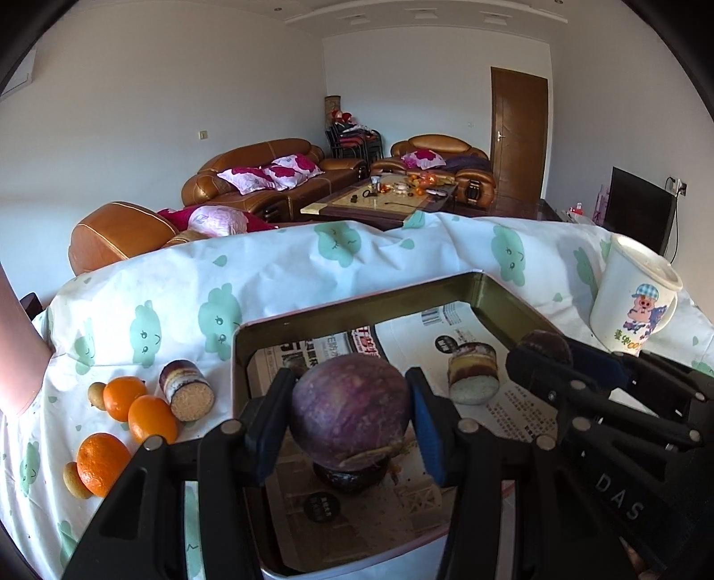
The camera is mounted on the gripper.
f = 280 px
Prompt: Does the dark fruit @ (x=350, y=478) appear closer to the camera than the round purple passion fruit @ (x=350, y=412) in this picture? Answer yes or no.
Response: no

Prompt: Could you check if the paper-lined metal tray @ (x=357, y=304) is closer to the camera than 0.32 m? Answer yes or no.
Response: yes

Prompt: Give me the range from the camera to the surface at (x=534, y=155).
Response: It's about 2.95 m away.

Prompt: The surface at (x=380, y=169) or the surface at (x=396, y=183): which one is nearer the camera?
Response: It looks like the surface at (x=396, y=183) is nearer.

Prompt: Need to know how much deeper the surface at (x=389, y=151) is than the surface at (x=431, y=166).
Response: Roughly 0.89 m farther from the camera.

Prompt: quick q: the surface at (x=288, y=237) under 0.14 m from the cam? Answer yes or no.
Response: no

